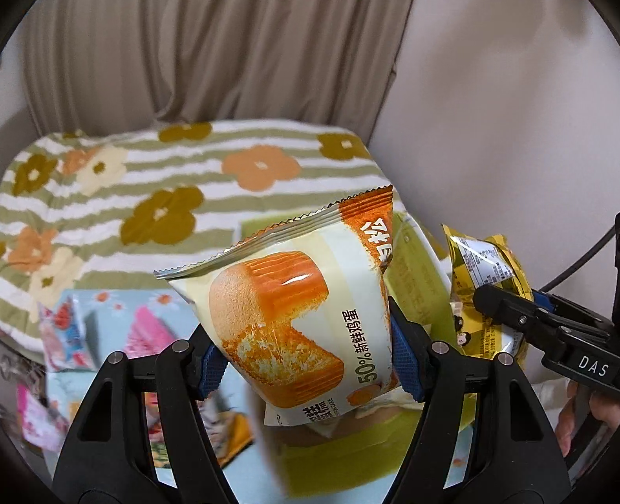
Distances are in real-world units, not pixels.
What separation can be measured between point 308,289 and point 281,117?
1356mm

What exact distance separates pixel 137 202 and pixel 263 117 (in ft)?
2.730

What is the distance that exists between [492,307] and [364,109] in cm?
133.9

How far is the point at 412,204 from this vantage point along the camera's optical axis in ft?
3.389

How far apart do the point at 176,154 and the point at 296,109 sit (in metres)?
0.713

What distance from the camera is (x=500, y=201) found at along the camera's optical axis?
58.9 centimetres

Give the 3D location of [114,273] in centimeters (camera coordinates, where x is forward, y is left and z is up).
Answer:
(47.4, 50.6, -6.4)

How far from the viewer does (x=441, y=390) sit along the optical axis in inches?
2.16

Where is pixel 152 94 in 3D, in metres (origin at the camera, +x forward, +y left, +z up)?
(0.874, 0.839, 0.814)

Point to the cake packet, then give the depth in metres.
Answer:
(311,319), 0.078 metres

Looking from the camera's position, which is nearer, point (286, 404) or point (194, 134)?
point (286, 404)

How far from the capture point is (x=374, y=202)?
9.6cm

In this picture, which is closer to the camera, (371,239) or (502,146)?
(371,239)

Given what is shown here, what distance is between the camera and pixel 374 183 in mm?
882

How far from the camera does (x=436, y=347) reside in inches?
2.99

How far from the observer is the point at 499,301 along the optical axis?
0.106 metres

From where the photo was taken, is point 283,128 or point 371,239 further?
point 283,128

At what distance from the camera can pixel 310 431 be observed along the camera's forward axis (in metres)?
0.244
